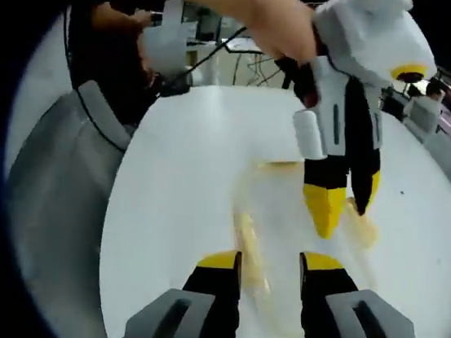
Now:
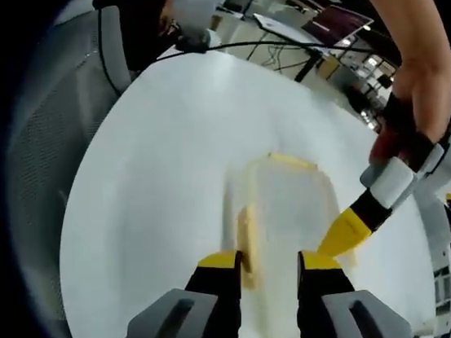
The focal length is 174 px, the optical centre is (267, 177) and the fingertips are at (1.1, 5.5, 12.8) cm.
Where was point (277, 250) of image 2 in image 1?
[279, 251]
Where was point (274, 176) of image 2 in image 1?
[268, 183]
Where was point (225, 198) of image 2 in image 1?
[234, 216]
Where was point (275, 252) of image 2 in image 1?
[278, 253]
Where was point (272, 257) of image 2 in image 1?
[276, 258]
